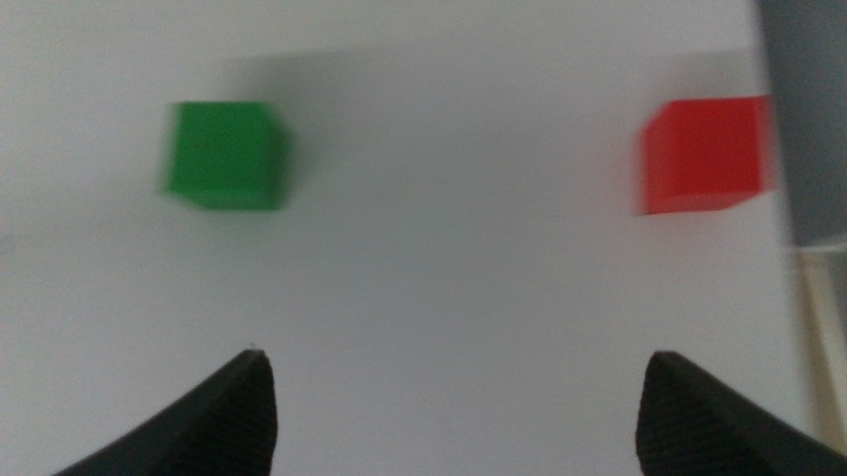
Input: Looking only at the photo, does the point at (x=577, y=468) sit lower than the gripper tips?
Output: Yes.
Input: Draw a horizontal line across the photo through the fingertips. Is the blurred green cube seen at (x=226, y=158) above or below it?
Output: Above.
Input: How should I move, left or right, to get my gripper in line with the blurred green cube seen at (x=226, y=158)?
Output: left
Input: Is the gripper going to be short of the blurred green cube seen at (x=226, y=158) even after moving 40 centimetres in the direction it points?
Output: No.
